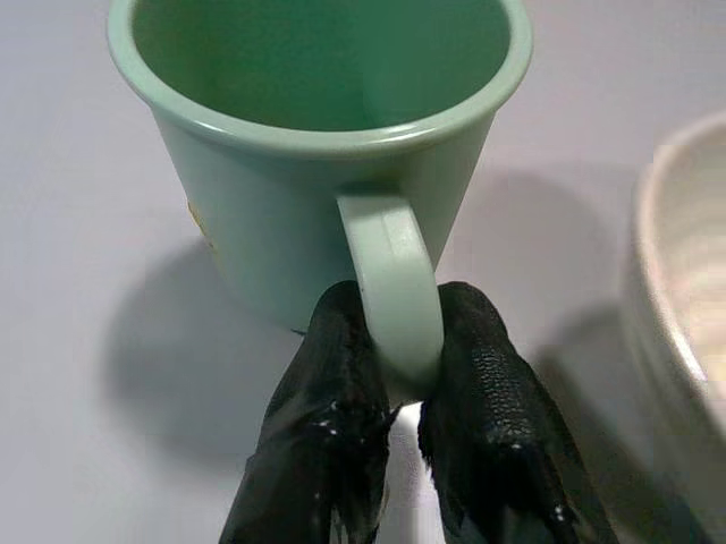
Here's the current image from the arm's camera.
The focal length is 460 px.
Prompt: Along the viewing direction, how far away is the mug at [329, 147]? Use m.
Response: 0.071

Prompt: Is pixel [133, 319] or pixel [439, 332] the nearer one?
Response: pixel [439, 332]

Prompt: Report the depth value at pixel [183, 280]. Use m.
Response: 0.164

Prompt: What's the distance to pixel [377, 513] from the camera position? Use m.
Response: 0.071

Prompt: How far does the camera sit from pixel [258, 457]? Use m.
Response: 0.062

